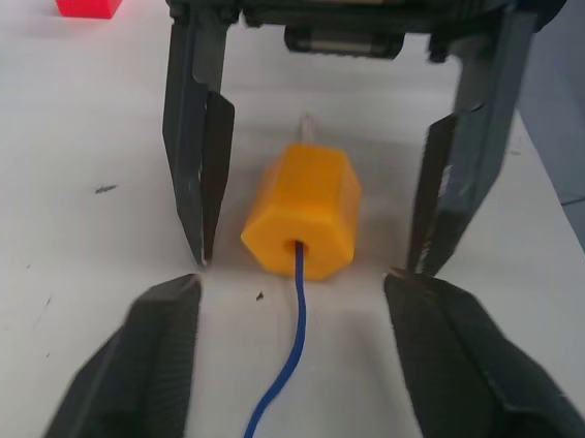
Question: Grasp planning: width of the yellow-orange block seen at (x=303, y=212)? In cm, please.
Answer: 2.9 centimetres or so.

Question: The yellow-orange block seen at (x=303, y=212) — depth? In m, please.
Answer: Roughly 0.102 metres from the viewpoint.

